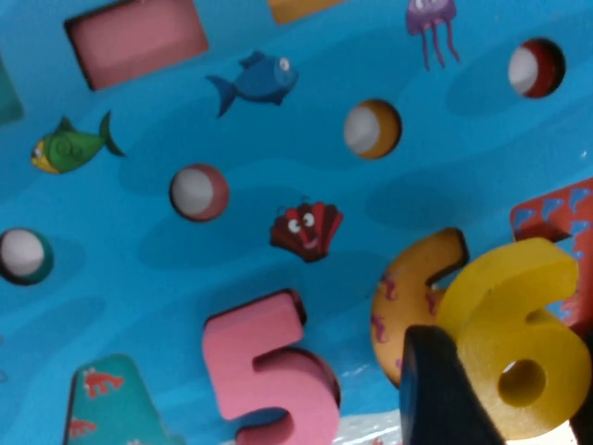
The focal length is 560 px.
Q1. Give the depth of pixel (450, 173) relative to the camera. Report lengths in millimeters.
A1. 123 millimeters.

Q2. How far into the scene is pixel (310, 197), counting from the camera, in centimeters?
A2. 12.2 centimeters.

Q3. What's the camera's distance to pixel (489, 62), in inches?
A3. 4.7 inches.

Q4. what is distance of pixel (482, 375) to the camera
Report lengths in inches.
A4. 4.2 inches.

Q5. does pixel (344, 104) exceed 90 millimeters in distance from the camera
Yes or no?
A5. Yes.

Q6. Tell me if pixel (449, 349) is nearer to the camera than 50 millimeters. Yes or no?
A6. No.

